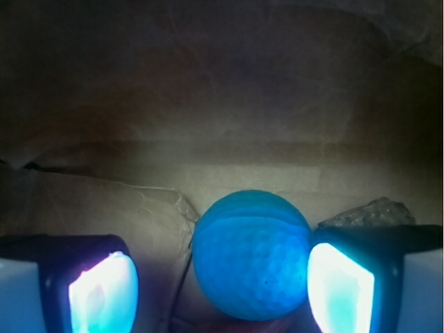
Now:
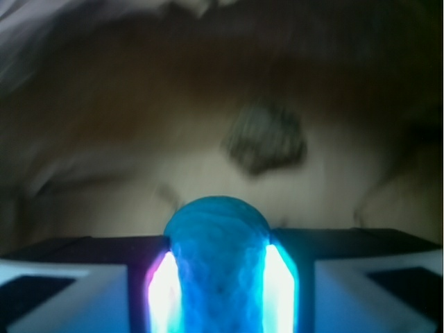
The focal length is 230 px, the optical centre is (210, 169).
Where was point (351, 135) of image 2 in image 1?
[423, 175]
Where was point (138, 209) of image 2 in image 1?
[143, 218]
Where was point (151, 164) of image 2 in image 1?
[173, 165]
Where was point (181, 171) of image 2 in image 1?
[209, 181]
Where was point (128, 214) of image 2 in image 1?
[129, 222]
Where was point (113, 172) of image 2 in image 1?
[121, 165]
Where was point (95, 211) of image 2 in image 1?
[86, 210]
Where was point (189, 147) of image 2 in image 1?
[227, 153]
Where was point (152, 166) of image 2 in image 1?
[173, 168]
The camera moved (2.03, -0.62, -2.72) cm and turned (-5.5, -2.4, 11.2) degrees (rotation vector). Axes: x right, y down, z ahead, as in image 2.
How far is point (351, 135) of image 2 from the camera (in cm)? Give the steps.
In image 1: (423, 175)
Lens distortion: too large to triangulate
Estimated depth ≈ 10.9 cm
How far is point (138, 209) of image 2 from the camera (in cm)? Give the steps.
In image 1: (143, 218)
Lens distortion: small
With the camera's turn undone = (143, 218) rotated by (5.5, 2.4, -11.2) degrees = (163, 206)
Shift in x = 163 − 138 = 25 px
Pixels from centre = 163 − 210 = -47 px
Depth = (focal length × move right − pixels from centre × move ahead) / shift = (230 × 2.03 − (-47) × (-2.72)) / 25 = (466.9 − 127.84) / 25 = 339.06 / 25 = 13.6 cm
